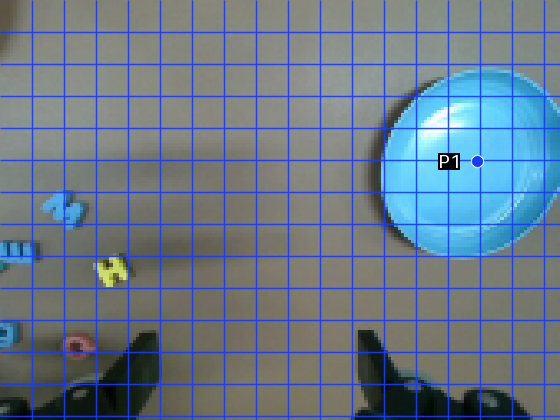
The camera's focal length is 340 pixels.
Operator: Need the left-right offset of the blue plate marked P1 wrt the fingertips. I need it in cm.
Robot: 22.9 cm right.
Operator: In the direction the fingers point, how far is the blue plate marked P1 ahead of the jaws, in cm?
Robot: 21.8 cm.
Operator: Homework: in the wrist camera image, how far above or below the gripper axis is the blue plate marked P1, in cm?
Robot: 9.0 cm up.
